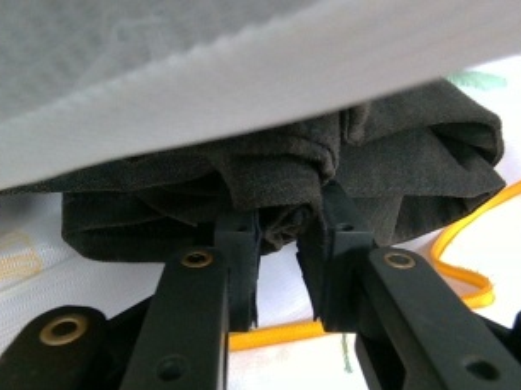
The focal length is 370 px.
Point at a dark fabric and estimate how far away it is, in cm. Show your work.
Position in the image: (407, 149)
Opposite edges: (73, 246), (501, 141)
Size in pixels = √((501 − 73)² + (246 − 141)²) = 441 px
Physical size ≈ 14.4 cm
Depth = focal length × physical size / size in pixels = 370 × 14.4 / 441 = 12.1 cm
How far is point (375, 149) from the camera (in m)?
0.11
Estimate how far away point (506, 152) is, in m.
0.22
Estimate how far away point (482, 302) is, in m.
0.17
